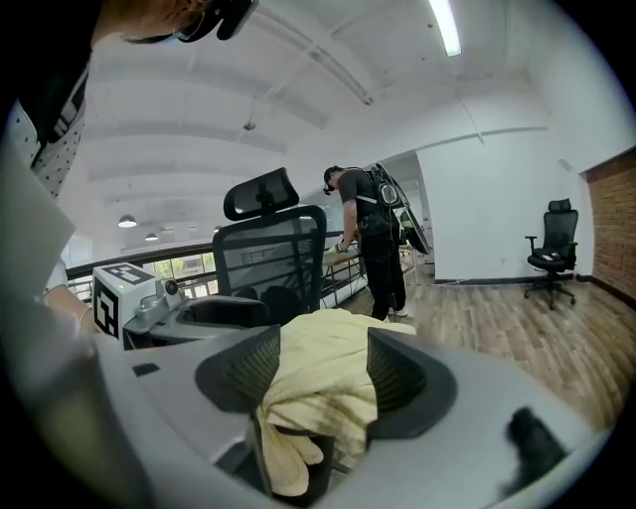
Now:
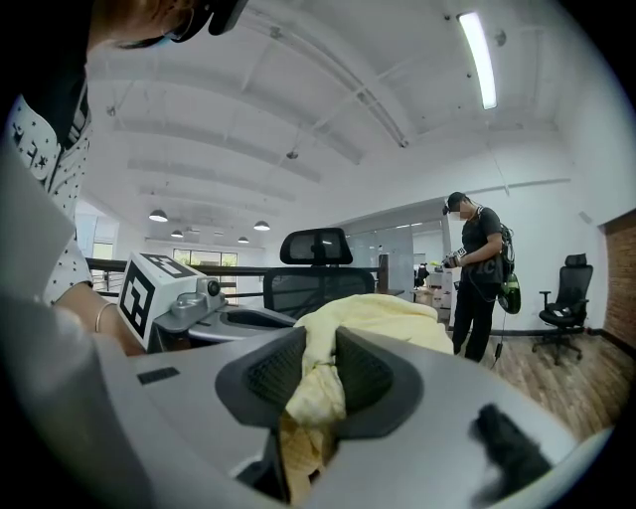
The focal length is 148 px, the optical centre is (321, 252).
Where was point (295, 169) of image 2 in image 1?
[257, 143]
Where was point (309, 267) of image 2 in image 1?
[258, 219]
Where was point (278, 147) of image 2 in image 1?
[235, 123]
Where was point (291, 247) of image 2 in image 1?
[235, 201]
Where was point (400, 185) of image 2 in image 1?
[369, 143]
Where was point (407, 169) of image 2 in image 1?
[374, 126]
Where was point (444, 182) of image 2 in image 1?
[414, 134]
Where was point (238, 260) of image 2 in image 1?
hidden
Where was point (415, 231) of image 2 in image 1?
hidden
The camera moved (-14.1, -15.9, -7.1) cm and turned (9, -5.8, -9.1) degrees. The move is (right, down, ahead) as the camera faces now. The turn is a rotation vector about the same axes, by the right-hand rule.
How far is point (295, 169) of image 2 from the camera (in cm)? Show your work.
Same point in image 1: (257, 143)
Lens distortion: too large to triangulate
Estimated depth ≈ 375.1 cm
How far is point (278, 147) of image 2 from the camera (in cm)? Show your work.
Same point in image 1: (235, 123)
Lens distortion: too large to triangulate
Estimated depth ≈ 303.3 cm
